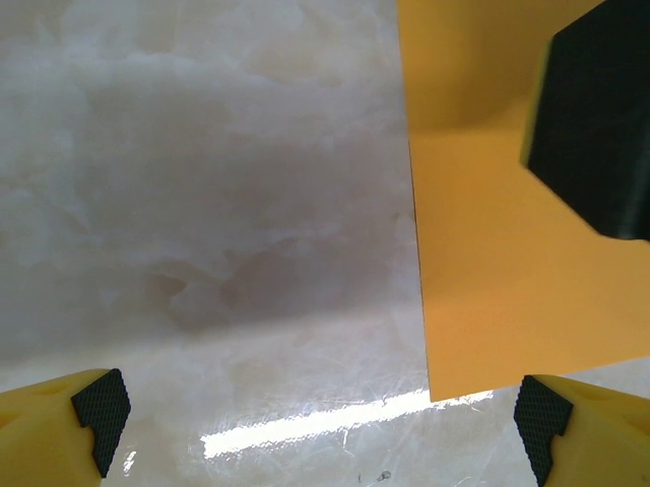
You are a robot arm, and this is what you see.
Tell me the distance between the camera and the spot at pixel (571, 157). Roughly is fine.

Depth: 104mm.

Is the spot at pixel (443, 153) at less than 300mm from the camera?

Yes

Estimate the distance from the camera to the spot at pixel (278, 407). Roughly is fine.

Depth: 145mm.

Camera distance of the spot at pixel (585, 356)? Roughly is fine.

I'd say 173mm.

Quick one: the spot at pixel (83, 133) nearer the lens than the spot at pixel (430, 421)?

Yes

i need the depth for the spot at pixel (135, 435)
Roughly is fine.

Close to 134mm.

